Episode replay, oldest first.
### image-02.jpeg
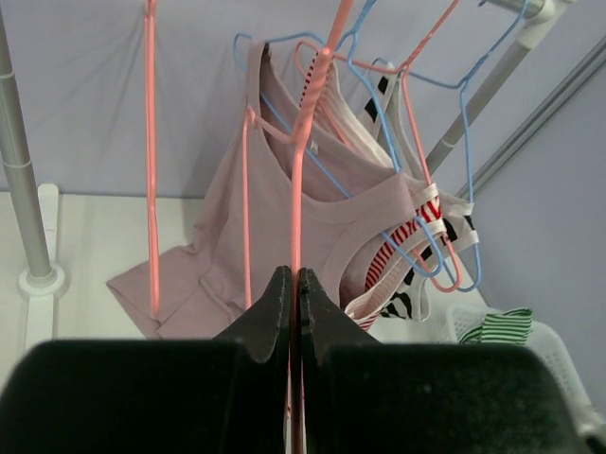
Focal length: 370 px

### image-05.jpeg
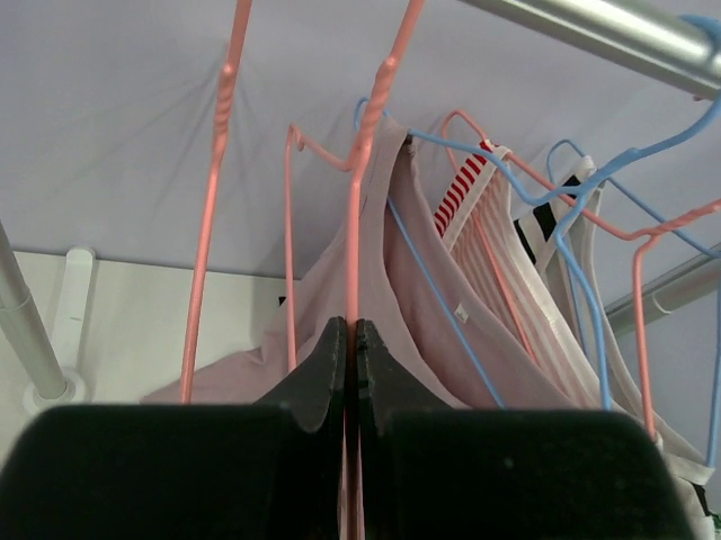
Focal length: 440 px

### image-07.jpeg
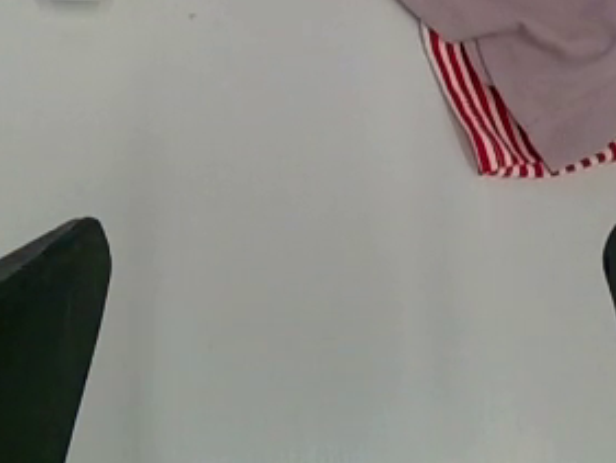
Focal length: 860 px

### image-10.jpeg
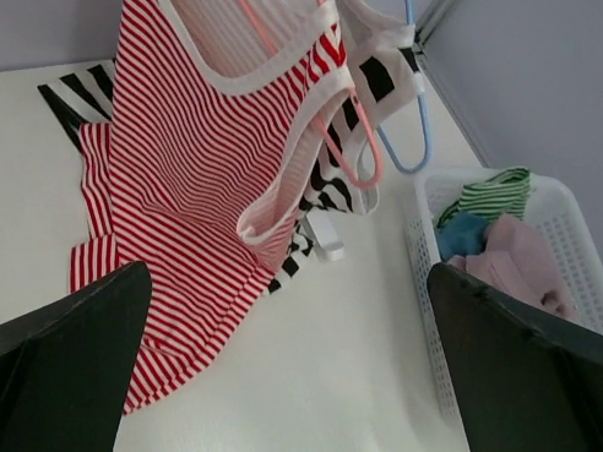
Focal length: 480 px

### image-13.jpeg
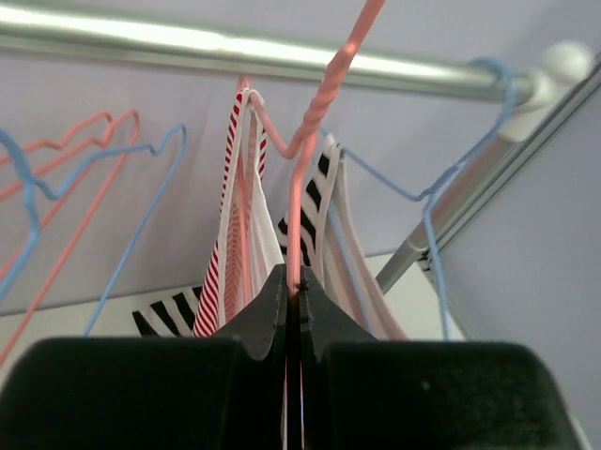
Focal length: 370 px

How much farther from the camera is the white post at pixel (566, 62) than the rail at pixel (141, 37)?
3.4 in

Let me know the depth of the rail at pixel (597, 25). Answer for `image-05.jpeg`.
6.0 in

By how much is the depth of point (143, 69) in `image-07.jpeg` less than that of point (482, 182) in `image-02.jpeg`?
19.5 in

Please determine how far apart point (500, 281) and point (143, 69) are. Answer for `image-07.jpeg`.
8.6 in

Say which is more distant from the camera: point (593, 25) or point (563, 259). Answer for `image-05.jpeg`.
point (563, 259)

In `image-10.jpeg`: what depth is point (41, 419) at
3.5 in

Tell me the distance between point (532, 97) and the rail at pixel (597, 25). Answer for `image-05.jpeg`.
11.3 in

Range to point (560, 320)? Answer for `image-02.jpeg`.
30.7 in

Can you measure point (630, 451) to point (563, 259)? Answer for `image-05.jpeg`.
16.8 in

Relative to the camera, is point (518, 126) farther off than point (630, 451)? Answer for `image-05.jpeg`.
yes

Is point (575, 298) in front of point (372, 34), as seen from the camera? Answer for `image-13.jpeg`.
no

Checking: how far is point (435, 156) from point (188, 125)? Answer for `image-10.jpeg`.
18.8 in

